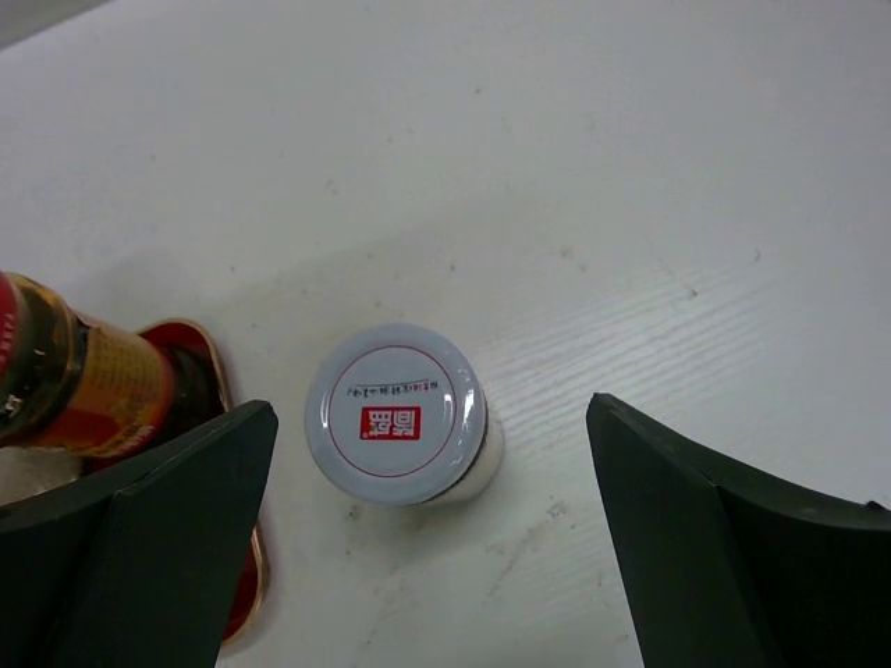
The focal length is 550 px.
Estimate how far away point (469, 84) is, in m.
0.336
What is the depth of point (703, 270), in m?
0.276
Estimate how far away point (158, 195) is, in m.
0.350
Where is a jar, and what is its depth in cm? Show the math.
Location: (404, 432)
Edges: (357, 336), (433, 500)
Apparent span = sqrt((433 - 357)^2 + (500 - 336)^2) = 181 px
Actual span ≈ 6.2 cm
Distance = focal length * actual span / apparent span = 550 * 6.2 / 181 = 18.8 cm
